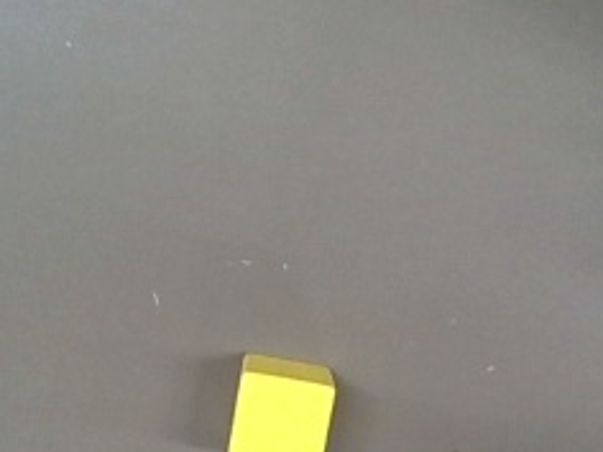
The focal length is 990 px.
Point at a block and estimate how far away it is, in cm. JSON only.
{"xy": [284, 397], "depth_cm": 51.8}
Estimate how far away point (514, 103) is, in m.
0.545
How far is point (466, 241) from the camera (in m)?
0.557
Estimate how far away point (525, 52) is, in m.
0.540
